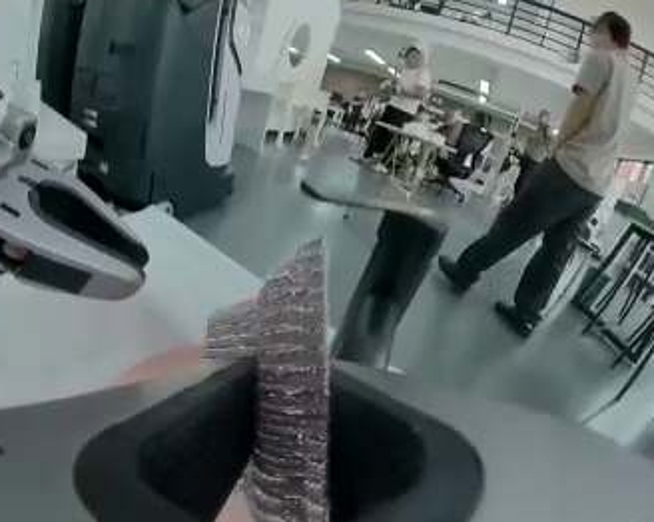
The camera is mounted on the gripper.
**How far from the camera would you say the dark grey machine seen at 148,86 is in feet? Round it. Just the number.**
3

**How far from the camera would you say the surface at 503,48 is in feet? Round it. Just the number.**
13

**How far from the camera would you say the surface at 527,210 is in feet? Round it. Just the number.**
4

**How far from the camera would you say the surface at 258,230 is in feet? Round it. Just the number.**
5

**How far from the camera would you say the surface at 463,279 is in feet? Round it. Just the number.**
6

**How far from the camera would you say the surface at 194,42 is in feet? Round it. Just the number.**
3

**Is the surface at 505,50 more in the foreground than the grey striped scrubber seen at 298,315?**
No

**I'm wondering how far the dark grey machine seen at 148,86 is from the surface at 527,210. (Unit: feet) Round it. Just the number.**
6

